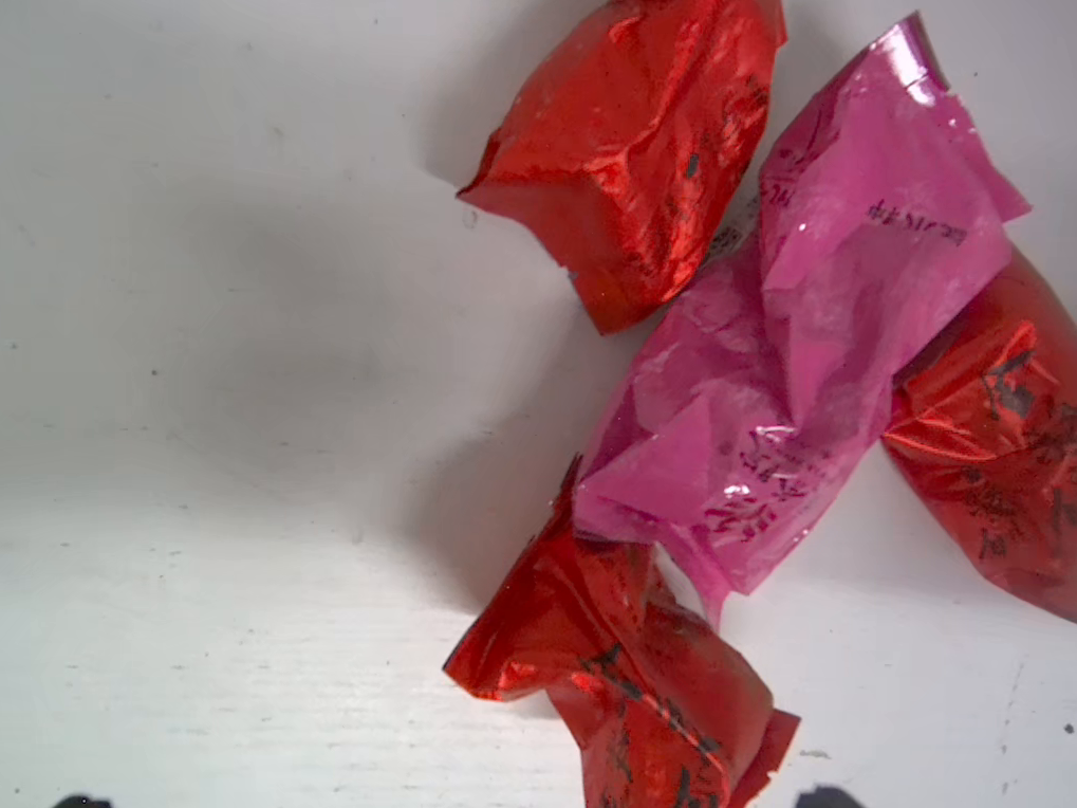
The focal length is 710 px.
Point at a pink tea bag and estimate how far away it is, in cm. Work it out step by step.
Position in the image: (741, 424)
Endpoints: (643, 540), (962, 106)
Span in pixels = sqrt((962 - 643)^2 + (540 - 106)^2) = 539 px
Actual span: about 11.4 cm
Depth = focal length * actual span / span in pixels = 710 * 11.4 / 539 = 15.0 cm
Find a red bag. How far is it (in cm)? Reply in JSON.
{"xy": [621, 147], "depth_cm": 14.4}
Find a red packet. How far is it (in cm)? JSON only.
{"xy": [587, 631], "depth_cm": 14.5}
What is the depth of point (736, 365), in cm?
15.5
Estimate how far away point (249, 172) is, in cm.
15.9
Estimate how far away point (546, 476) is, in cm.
18.0
